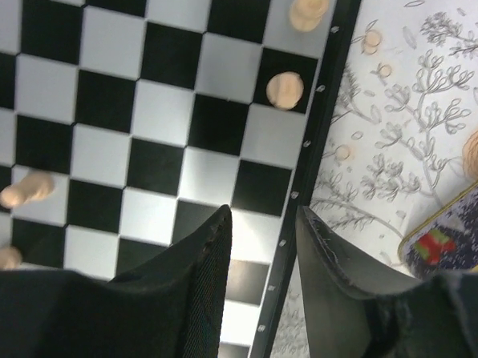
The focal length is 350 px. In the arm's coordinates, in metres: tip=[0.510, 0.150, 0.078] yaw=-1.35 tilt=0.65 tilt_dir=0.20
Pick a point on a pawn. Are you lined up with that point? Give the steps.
Pawn: at (34, 187)
Spot straight below the gripper: (263, 179)
Offset right in the picture ≈ -0.127 m
Offset up in the picture ≈ 0.000 m
Picture right, in the arm's axes = (cos(yaw), sin(yaw)) = (cos(-1.35), sin(-1.35)) = (0.219, -0.976)
Picture up, in the arm's axes = (-sin(yaw), cos(yaw)) = (0.976, 0.219)
Move = offset right · picture right + offset up · picture up = -0.127 · (0.219, -0.976) + 0.000 · (0.976, 0.219) = (-0.028, 0.124) m
Goal = tip + move = (0.510, 0.150) + (-0.028, 0.124) = (0.482, 0.274) m
Length of the move = √((-0.028)² + 0.124²) = 0.127 m
Lined up (within 0.02 m)? 0.127 ≥ 0.02, so no
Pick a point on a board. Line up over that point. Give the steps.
Board: at (103, 71)
Spot straight below the gripper: (263, 179)
Offset right in the picture ≈ -0.086 m
Offset up in the picture ≈ 0.062 m
Picture right, in the arm's axes = (cos(yaw), sin(yaw)) = (cos(-1.35), sin(-1.35)) = (0.219, -0.976)
Picture up, in the arm's axes = (-sin(yaw), cos(yaw)) = (0.976, 0.219)
Move = offset right · picture right + offset up · picture up = -0.086 · (0.219, -0.976) + 0.062 · (0.976, 0.219) = (0.042, 0.098) m
Goal = tip + move = (0.510, 0.150) + (0.042, 0.098) = (0.552, 0.248) m
Length of the move = √(0.042² + 0.098²) = 0.107 m
Lined up to begin with (within 0.02 m)? 0.107 ≥ 0.02, so no
